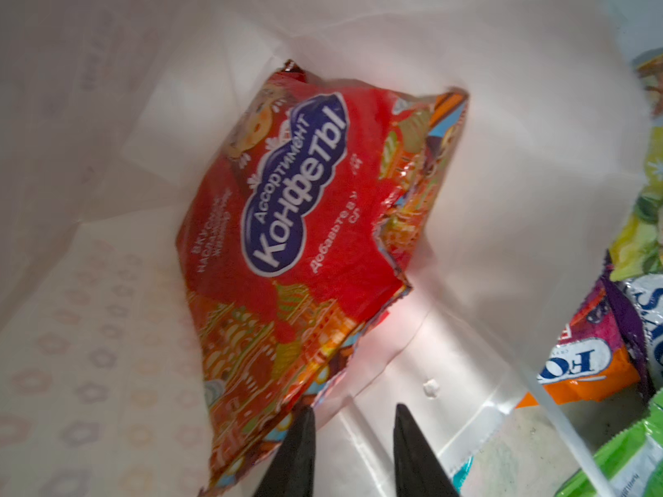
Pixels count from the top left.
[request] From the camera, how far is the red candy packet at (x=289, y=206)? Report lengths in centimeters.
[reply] The depth is 17.2 centimeters.
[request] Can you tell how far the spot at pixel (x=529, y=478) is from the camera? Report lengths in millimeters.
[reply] The spot at pixel (x=529, y=478) sits about 226 millimeters away.
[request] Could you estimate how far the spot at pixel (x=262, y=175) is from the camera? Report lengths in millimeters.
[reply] I'd say 190 millimeters.
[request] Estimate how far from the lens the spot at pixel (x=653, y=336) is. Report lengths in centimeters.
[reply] That's 18.7 centimeters.
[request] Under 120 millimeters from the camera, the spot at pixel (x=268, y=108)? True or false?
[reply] false
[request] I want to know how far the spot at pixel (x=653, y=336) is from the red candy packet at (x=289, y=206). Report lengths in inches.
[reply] 10.8 inches or so.
